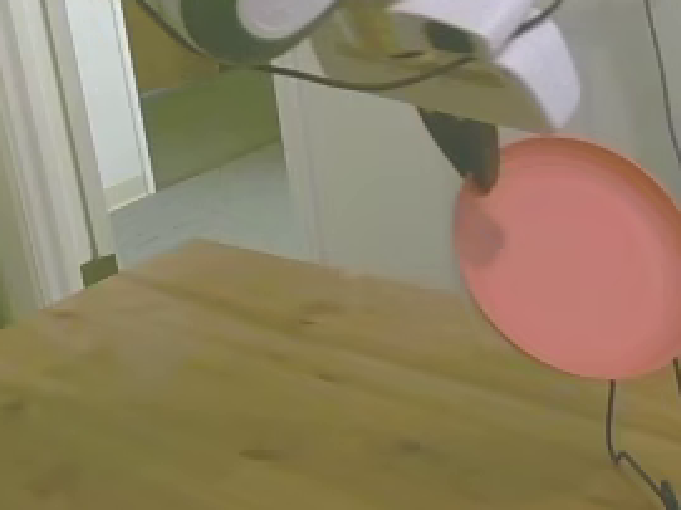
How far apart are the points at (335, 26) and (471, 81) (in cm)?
10.6
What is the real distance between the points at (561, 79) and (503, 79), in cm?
3.5
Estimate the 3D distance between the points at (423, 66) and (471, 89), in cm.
3.7
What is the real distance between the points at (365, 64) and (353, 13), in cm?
9.4
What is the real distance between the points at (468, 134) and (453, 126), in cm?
1.2
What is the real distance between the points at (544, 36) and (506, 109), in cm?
5.9
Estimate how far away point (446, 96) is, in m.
0.658
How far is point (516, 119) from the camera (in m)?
0.628
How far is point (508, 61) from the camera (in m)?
0.577
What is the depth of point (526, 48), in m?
0.582
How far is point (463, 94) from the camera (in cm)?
64.3
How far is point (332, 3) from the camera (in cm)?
53.6
